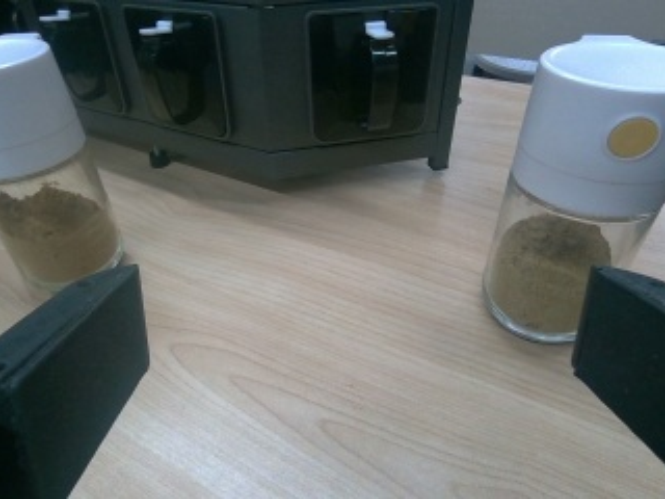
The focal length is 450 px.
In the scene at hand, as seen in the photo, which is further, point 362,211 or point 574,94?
point 362,211

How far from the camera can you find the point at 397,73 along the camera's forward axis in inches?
9.18

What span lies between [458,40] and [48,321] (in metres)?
0.254

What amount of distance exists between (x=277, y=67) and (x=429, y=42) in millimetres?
84

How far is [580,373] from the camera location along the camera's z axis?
3.66 inches

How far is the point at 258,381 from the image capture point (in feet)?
0.605

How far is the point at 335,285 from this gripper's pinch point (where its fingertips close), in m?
0.117

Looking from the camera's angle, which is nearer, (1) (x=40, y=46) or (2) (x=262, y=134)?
(1) (x=40, y=46)

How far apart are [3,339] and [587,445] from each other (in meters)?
0.177

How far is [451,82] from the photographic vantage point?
268 mm

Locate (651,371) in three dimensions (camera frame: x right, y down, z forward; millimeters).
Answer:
(54, 20, 77)

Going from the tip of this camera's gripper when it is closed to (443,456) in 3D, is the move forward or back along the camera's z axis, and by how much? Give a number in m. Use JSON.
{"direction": "forward", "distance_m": 0.046}

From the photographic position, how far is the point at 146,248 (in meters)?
0.256

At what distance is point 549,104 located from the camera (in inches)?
5.73

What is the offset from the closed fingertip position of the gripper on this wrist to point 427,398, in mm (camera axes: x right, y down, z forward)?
(31, 51, 64)

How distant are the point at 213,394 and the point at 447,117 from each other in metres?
0.211

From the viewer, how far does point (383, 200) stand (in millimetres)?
289

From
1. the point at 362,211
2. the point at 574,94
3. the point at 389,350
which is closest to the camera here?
the point at 574,94

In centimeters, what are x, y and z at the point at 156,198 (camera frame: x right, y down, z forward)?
(-11.8, -3.4, 29.9)

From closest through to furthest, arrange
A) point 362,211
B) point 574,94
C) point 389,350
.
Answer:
point 574,94 → point 389,350 → point 362,211

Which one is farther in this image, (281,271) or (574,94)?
(281,271)

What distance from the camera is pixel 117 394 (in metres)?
0.078

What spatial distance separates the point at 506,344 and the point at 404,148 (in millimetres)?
141

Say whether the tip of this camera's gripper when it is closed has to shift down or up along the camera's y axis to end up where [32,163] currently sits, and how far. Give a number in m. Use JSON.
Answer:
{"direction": "up", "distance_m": 0.043}

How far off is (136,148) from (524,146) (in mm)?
304

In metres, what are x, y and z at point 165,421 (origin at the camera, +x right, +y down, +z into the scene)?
(-0.064, 0.066, 0.171)

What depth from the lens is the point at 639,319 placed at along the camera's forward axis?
0.079 m
